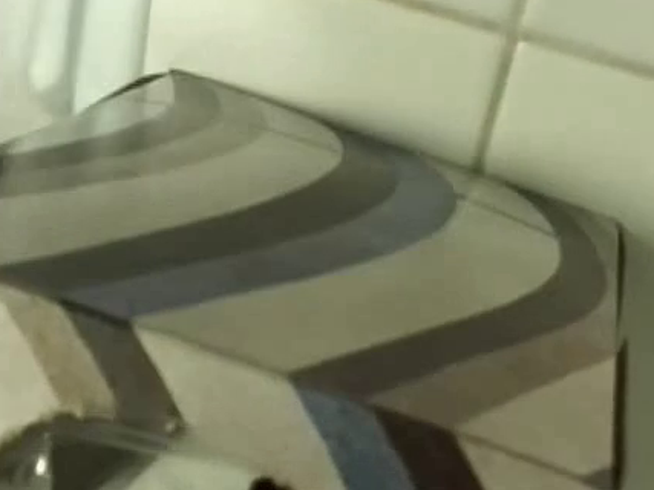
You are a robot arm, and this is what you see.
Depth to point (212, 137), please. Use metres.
approximately 0.233 m
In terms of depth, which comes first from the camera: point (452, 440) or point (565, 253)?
point (452, 440)
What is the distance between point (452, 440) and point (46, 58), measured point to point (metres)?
approximately 0.191 m
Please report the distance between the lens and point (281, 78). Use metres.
approximately 0.266 m
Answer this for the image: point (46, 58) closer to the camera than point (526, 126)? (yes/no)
no
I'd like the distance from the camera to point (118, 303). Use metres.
approximately 0.151 m
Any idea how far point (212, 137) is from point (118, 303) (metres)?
approximately 0.087 m
